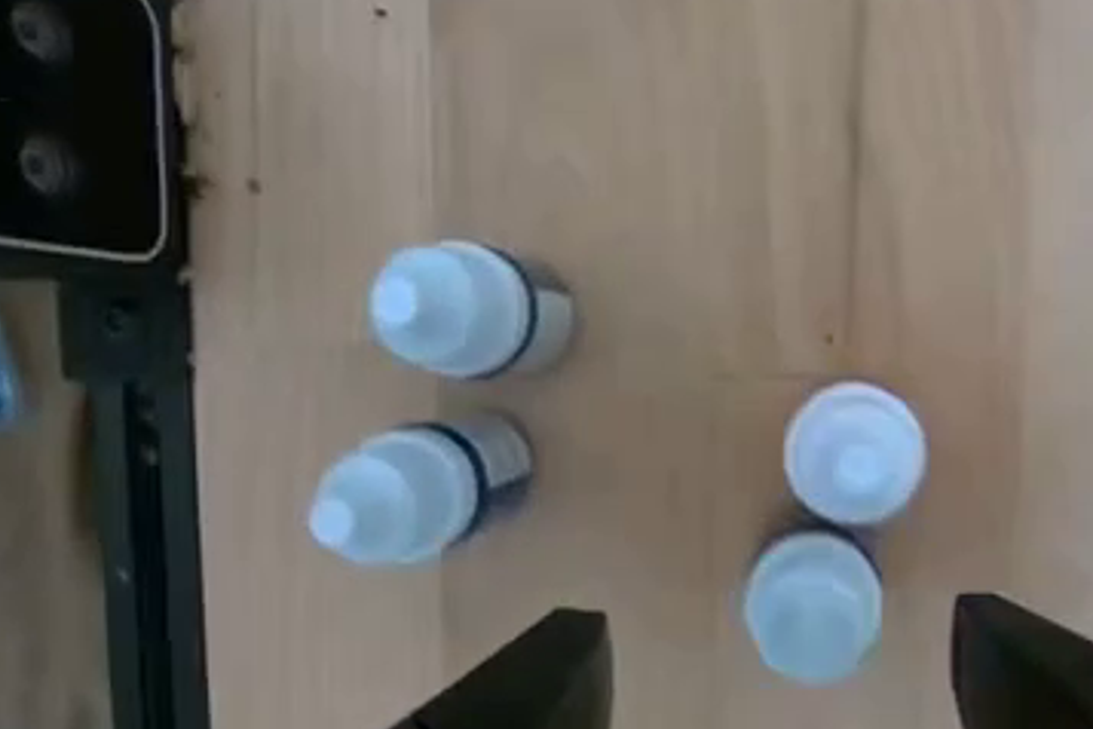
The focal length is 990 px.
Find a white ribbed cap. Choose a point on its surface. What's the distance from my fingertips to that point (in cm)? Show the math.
Where the fingertips would meet: pixel (786, 632), depth ≈ 10.9 cm
White ribbed cap: pixel (852, 451), depth ≈ 11.2 cm
Ahead = object depth − fingertip depth = 11.2 − 10.9 = 0.3 cm
Right of the fingertips ≈ 0.8 cm
Down from the fingertips ≈ -2.0 cm
Total distance = √(ahead² + right² + down²) = √(0.3² + 0.8² + (-2.0)²) = 2.2 cm
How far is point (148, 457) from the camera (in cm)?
17.3
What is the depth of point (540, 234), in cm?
15.7
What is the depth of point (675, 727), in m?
0.163
